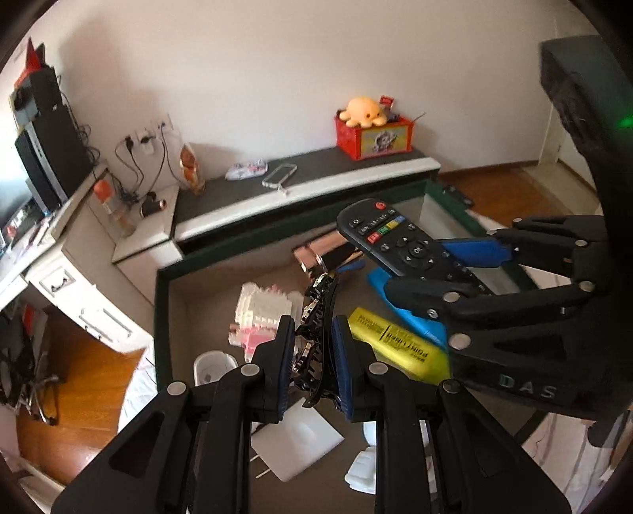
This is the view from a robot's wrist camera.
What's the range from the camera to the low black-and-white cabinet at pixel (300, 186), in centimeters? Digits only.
88.5
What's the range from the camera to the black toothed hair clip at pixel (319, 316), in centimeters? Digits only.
12.8
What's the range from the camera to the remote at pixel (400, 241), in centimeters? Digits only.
13.6
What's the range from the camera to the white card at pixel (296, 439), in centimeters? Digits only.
11.6
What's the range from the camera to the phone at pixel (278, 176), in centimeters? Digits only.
94.3
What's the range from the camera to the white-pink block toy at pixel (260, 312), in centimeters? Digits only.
14.4
